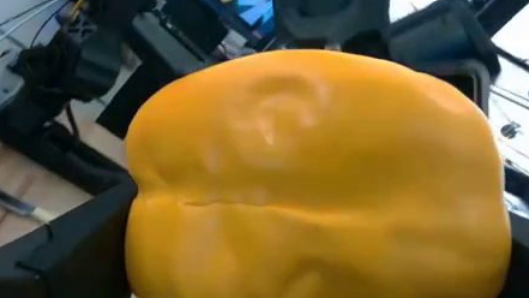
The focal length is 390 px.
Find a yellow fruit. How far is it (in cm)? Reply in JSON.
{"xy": [319, 227], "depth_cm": 6.6}
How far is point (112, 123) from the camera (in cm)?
81.6
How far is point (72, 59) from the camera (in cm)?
43.1
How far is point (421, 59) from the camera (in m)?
0.272
